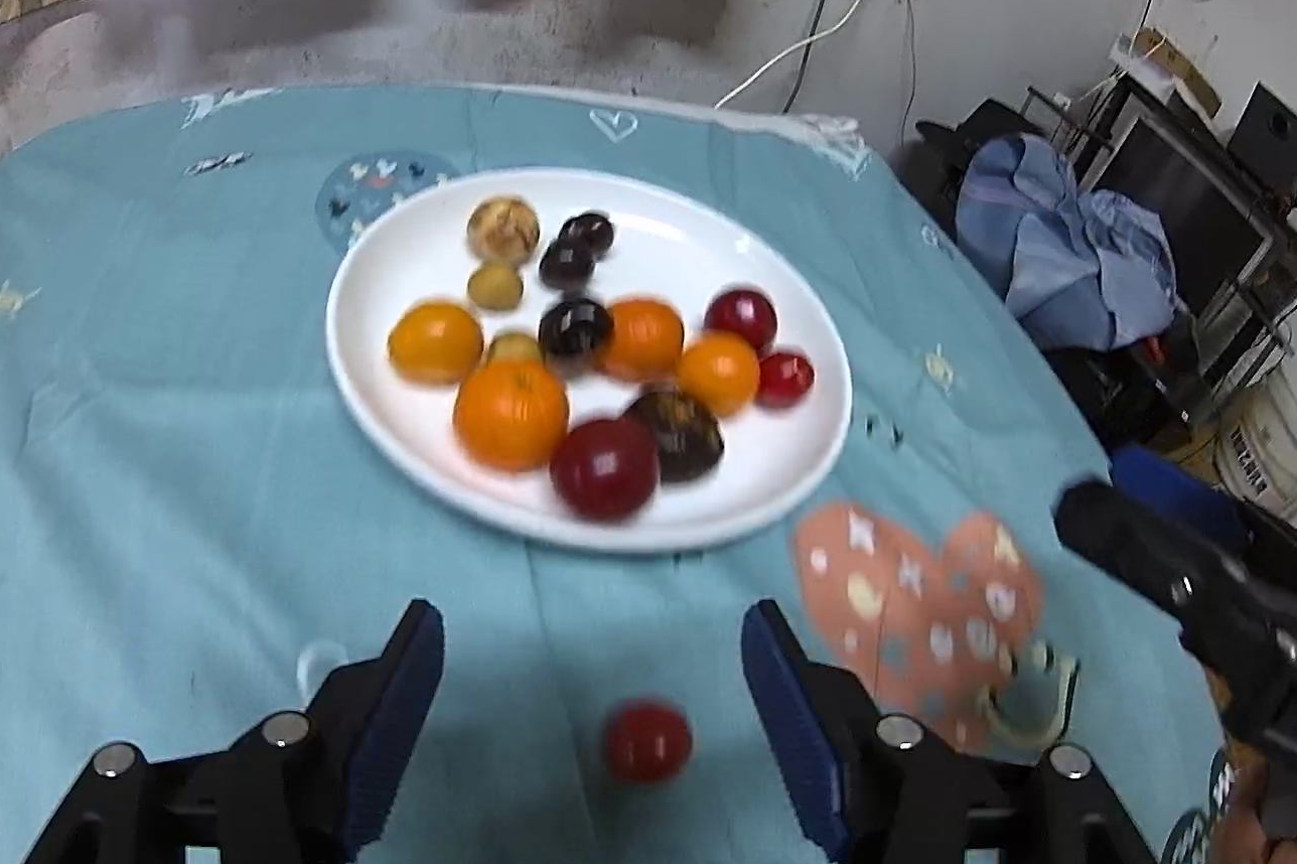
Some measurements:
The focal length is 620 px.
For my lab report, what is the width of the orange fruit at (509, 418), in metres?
About 0.044 metres, judging by the image.

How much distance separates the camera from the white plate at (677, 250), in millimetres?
I'd estimate 356 millimetres.

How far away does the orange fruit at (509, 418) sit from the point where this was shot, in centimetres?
22.8 centimetres or so.

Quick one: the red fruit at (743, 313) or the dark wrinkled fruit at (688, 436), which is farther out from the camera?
the red fruit

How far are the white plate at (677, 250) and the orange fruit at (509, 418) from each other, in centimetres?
Best guess: 18.7 centimetres.

